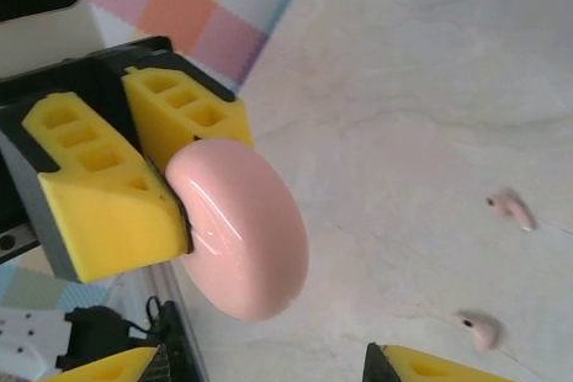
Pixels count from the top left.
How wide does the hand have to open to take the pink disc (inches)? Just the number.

1.1

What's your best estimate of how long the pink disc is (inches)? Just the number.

1.8

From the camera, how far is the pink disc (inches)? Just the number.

4.3

